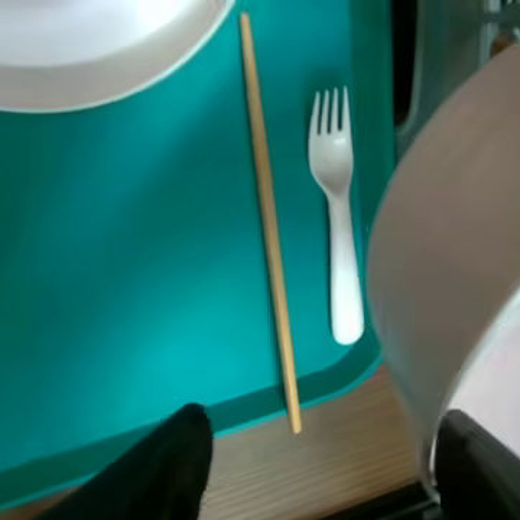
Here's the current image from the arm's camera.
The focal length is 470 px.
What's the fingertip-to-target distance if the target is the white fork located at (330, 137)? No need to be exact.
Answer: 0.18 metres
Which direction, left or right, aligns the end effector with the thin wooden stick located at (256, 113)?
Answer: left
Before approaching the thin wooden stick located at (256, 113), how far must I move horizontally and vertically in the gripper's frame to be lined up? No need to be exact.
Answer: 0.03 metres left, 0.04 metres up
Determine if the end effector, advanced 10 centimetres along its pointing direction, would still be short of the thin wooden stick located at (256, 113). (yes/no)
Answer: yes
